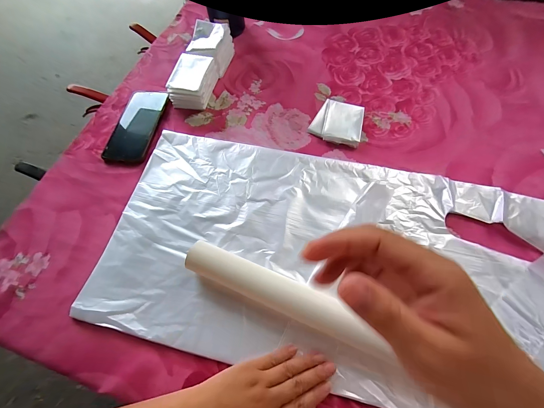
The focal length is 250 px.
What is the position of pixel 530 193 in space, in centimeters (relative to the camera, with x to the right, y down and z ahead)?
(38.1, -1.6, 37.1)

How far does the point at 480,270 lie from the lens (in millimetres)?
321

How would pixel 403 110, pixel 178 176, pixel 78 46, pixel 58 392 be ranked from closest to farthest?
pixel 178 176, pixel 403 110, pixel 58 392, pixel 78 46

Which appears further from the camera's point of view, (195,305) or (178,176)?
(178,176)

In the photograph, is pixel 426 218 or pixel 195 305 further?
pixel 426 218

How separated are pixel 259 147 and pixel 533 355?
1.413ft

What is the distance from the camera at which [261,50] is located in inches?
21.01

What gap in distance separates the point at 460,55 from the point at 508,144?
220mm

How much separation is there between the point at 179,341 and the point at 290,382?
0.454ft

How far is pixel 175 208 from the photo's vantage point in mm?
378

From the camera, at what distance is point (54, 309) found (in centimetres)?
32.9

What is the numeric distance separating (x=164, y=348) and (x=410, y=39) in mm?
705

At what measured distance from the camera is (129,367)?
0.30 meters

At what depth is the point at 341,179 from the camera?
0.39 metres

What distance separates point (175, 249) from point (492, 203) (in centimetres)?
45.1

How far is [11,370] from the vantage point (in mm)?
759

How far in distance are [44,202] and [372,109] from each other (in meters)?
0.57

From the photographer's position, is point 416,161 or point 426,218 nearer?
point 426,218

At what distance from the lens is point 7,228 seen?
0.38 meters

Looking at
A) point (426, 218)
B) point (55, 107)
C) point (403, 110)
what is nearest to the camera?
point (426, 218)

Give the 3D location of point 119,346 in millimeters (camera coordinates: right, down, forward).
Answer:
(-185, 173, 306)

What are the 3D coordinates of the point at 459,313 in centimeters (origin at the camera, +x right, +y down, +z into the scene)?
(8.7, 5.1, 11.7)

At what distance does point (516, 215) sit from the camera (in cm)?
34.4
